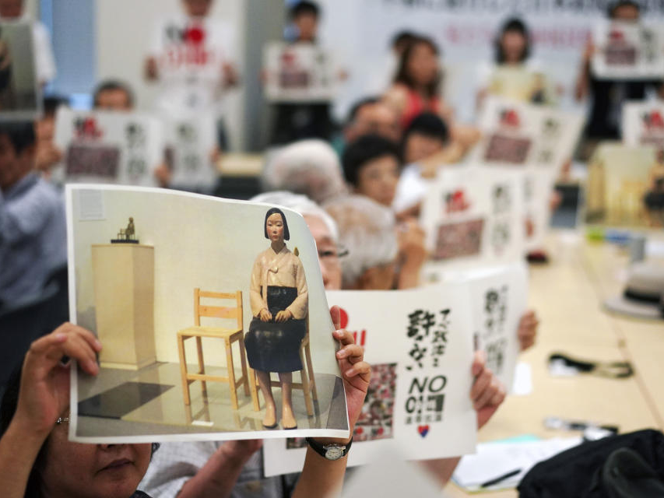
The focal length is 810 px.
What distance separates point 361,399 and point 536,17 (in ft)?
22.1

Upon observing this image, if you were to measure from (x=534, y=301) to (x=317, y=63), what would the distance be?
3099 mm

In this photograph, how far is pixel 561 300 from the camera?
3.16m

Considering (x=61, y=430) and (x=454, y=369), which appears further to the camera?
(x=454, y=369)

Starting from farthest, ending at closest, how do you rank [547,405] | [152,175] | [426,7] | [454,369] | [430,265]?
[426,7] > [152,175] > [430,265] > [547,405] > [454,369]

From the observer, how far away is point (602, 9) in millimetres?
7132

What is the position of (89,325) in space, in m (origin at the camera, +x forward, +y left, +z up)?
(0.99, 0.30, -0.09)

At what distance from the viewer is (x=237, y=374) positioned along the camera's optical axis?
101cm

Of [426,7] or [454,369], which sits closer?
[454,369]

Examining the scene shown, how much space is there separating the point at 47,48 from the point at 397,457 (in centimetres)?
554

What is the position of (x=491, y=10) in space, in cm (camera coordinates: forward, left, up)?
(726, -143, 214)

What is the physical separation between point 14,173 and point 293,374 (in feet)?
8.14

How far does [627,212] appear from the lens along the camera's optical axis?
144 inches

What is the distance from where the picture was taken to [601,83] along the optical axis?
611 cm

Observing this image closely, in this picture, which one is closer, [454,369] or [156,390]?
[156,390]

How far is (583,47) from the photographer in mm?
7197

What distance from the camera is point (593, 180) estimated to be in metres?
3.74

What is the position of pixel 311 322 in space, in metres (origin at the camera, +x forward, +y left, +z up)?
(1.02, 0.03, -0.09)

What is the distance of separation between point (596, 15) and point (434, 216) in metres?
4.96

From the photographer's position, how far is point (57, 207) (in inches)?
130

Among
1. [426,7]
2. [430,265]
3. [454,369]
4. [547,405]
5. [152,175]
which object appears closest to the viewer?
[454,369]

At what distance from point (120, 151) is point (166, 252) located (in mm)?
3024

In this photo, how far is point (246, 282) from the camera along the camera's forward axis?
100cm
